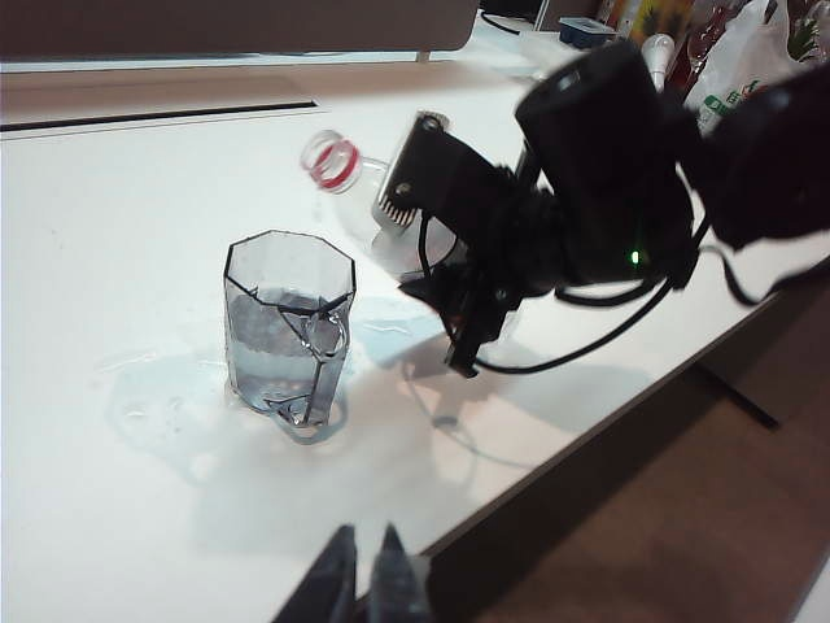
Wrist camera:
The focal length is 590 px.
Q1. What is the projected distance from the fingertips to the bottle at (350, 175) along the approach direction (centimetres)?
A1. 28.1

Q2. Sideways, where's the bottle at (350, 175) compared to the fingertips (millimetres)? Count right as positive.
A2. -38

